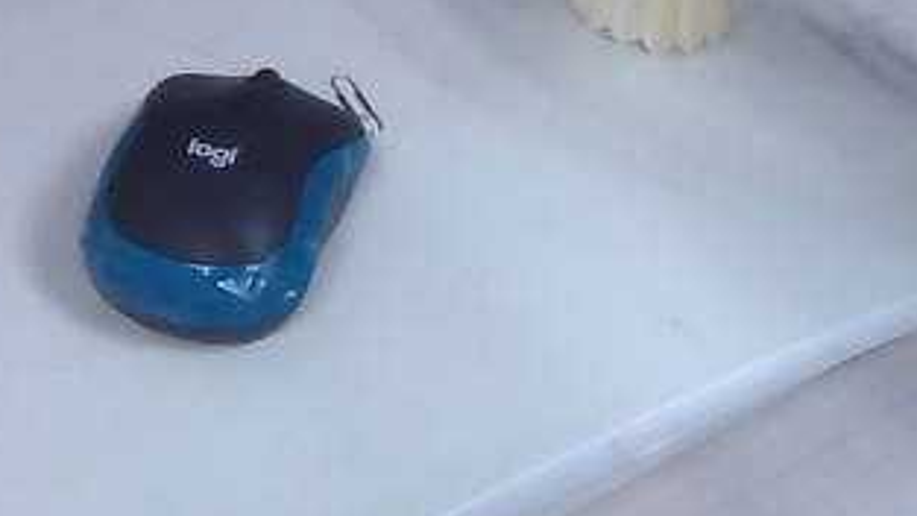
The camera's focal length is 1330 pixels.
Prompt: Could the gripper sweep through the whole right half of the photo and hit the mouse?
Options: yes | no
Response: no

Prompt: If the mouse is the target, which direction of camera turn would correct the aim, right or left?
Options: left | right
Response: left

